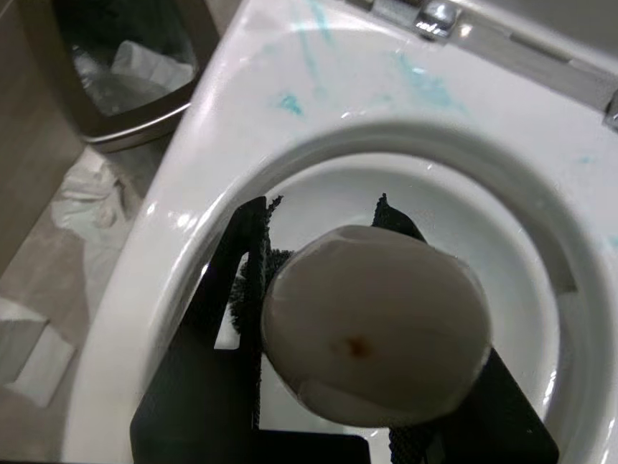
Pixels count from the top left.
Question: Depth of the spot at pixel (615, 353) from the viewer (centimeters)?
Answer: 30.6

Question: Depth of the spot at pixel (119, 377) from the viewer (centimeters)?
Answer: 28.5

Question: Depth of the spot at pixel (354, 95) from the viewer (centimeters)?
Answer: 32.0

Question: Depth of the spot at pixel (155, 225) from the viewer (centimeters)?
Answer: 30.2

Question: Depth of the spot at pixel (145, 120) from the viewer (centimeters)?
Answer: 44.4

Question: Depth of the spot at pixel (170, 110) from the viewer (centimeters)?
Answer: 44.5

